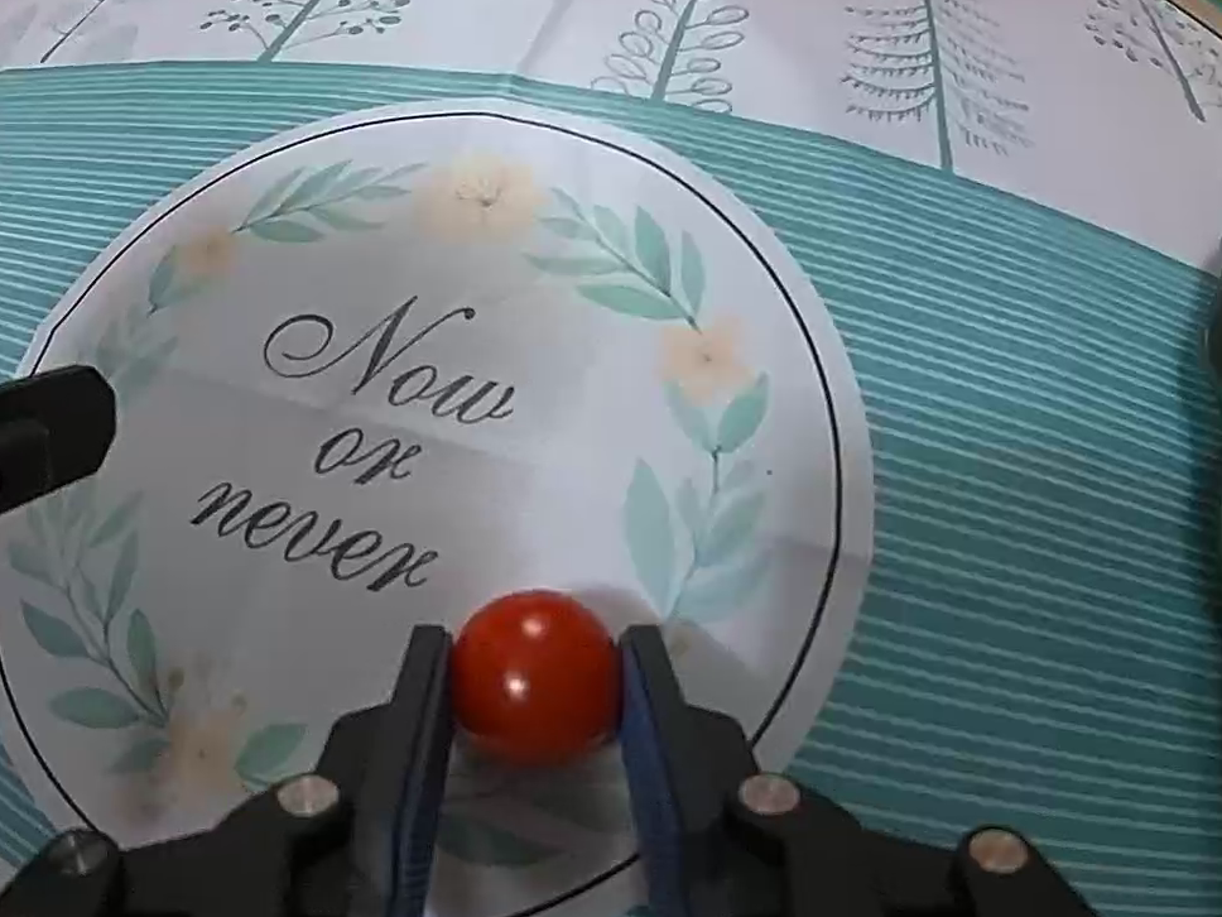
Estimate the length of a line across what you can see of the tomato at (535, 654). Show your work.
True size: about 2.8 cm
Edge pixels: (535, 590), (535, 767)
Apparent size = 767 - 590 = 177 px
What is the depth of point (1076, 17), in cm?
20.9
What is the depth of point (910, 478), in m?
0.139
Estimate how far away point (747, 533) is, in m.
0.138
